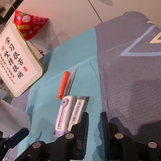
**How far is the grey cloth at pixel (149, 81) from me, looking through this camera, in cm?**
It's roughly 13.5 cm from the lens.

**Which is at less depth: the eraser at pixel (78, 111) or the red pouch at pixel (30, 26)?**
It's the eraser.

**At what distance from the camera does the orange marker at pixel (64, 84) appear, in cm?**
Maybe 23.7 cm.

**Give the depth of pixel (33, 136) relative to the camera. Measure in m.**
0.215 m.

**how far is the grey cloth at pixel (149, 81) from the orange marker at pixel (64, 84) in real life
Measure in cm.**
The distance is about 16.8 cm.

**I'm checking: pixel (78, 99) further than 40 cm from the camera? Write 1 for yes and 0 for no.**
0

